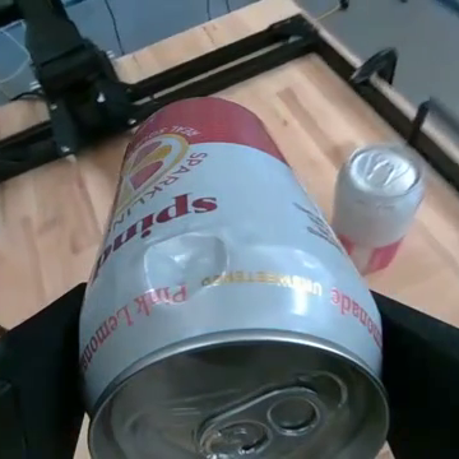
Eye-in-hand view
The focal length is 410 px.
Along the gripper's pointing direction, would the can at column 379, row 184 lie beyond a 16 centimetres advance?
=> yes
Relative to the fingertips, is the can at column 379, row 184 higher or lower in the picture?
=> higher
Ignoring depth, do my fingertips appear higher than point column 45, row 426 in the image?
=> yes
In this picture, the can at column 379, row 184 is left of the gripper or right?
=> right
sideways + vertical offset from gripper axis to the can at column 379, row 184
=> right by 12.8 centimetres / down by 2.1 centimetres
